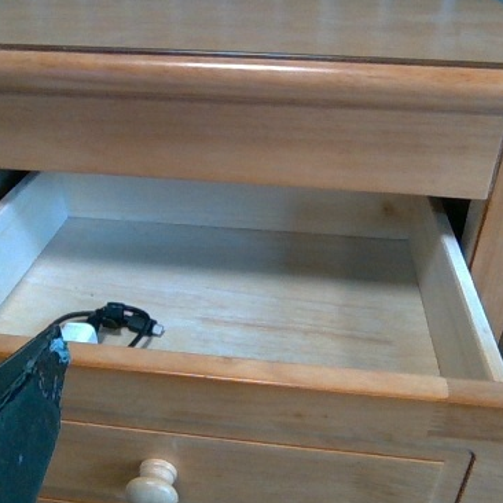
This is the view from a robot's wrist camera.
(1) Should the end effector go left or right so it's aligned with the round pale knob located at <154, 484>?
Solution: Left
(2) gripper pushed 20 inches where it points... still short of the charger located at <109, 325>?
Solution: No
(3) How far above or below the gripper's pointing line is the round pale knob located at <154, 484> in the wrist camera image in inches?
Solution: Down by 6.6 inches
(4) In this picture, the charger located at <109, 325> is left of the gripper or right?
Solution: Left
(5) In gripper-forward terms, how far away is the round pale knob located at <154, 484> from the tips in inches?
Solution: 3.3 inches
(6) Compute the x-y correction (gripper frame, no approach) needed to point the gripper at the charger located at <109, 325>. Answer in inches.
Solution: Left by 4.0 inches, down by 7.9 inches
